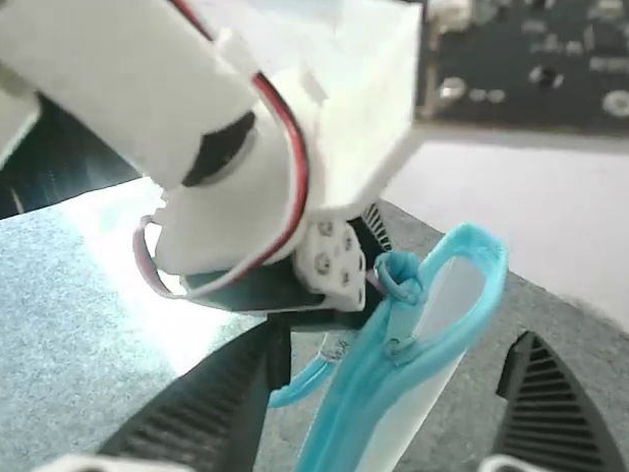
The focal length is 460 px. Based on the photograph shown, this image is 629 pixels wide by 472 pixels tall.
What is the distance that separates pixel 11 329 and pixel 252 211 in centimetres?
41.2

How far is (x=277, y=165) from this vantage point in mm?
105

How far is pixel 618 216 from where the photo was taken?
0.415 m

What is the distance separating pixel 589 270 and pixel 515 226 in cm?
8.4

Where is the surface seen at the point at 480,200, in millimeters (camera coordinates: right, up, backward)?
(189, 40, -520)

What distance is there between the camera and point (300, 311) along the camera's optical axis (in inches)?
5.58

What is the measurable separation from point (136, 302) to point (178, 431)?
38.9 centimetres

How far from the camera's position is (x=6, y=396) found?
36.7cm

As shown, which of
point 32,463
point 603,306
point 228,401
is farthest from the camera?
point 603,306

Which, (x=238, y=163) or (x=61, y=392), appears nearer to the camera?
(x=238, y=163)

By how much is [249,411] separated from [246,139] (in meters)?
0.060

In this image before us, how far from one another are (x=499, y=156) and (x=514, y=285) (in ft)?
0.448

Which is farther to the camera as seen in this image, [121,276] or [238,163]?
[121,276]

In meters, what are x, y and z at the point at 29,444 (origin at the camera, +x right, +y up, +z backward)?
(-0.208, -0.152, -0.337)

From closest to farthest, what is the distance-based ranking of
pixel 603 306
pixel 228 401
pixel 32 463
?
1. pixel 228 401
2. pixel 32 463
3. pixel 603 306

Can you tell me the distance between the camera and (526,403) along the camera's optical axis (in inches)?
3.60

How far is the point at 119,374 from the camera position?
0.381 meters

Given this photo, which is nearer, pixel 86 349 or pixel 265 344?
pixel 265 344

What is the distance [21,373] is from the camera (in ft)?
1.255

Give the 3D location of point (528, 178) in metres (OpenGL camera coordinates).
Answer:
(0.218, 0.059, -0.466)

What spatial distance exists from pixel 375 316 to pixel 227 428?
82 millimetres

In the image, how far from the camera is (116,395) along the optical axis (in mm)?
368

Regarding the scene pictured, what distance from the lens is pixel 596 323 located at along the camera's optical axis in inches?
17.20
